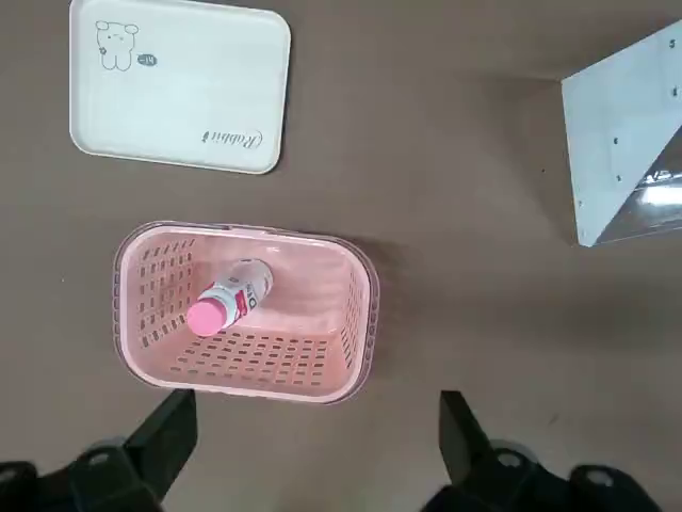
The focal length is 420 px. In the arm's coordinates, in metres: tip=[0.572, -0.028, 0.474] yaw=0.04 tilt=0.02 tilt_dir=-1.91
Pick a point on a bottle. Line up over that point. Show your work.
Bottle: pixel (240, 287)
Spot straight below the gripper: (345, 248)
Offset right in the image: about -0.122 m
Offset up in the image: about -0.030 m
Image right, in the arm's axes = (cos(yaw), sin(yaw)) = (cos(0.04), sin(0.04)) = (0.999, 0.040)
Image up, in the arm's axes = (-sin(yaw), cos(yaw)) = (-0.040, 0.999)
Move = offset right * image right + offset up * image up = -0.122 * (0.999, 0.040) + (-0.030) * (-0.040, 0.999) = (-0.121, -0.035) m
Target = tip + move = (0.572, -0.028) + (-0.121, -0.035) = (0.451, -0.063) m
Distance to move = sqrt((-0.121)^2 + (-0.035)^2) = 0.126 m
Lined up already (within 0.02 m)? 0.126 >= 0.02, so no
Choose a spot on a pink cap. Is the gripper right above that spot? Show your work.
Pink cap: pixel (207, 315)
Spot straight below the gripper: (345, 248)
Offset right in the image: about -0.140 m
Offset up in the image: about -0.046 m
Image right, in the arm's axes = (cos(yaw), sin(yaw)) = (cos(0.04), sin(0.04)) = (0.999, 0.040)
Image up, in the arm's axes = (-sin(yaw), cos(yaw)) = (-0.040, 0.999)
Move = offset right * image right + offset up * image up = -0.140 * (0.999, 0.040) + (-0.046) * (-0.040, 0.999) = (-0.138, -0.052) m
Target = tip + move = (0.572, -0.028) + (-0.138, -0.052) = (0.434, -0.080) m
Distance to move = sqrt((-0.138)^2 + (-0.052)^2) = 0.147 m
Lined up (within 0.02 m)? 0.147 >= 0.02, so no
